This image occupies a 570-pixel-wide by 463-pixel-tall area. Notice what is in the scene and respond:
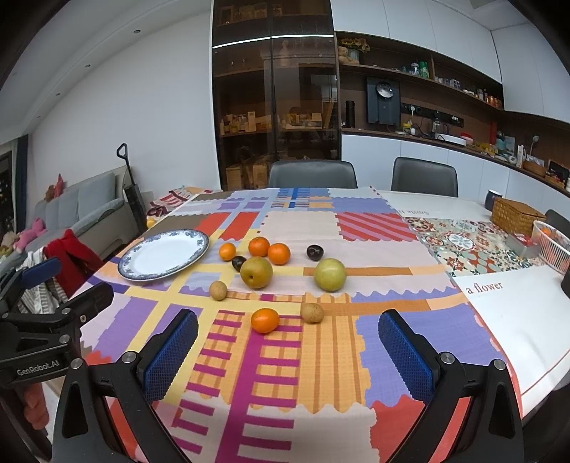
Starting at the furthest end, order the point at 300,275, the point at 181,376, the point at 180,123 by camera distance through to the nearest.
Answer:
the point at 180,123 → the point at 300,275 → the point at 181,376

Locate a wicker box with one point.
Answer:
(516, 215)

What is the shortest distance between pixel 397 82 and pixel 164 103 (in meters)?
1.964

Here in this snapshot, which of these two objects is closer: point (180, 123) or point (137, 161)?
point (180, 123)

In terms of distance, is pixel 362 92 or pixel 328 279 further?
pixel 362 92

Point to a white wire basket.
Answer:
(552, 247)

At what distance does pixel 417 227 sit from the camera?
1.676 feet

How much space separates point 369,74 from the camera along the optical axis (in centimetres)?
120.8

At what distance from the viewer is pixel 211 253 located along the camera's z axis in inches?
16.96

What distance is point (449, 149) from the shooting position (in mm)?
1088

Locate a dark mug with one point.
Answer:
[493, 198]

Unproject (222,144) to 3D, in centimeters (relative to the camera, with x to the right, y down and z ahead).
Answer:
(-46.7, -71.4, 138.0)

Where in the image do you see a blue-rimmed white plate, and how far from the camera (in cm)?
(164, 254), 42.6 cm

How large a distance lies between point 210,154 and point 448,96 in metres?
2.180

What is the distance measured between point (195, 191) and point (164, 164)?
494mm

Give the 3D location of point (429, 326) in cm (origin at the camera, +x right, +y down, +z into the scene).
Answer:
(19.0, 10.9, 23.8)

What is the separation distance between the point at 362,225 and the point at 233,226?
322mm

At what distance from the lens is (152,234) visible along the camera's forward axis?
0.529 metres

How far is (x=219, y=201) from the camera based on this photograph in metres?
0.751

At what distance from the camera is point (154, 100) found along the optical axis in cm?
140.6

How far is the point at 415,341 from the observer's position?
7.4 centimetres
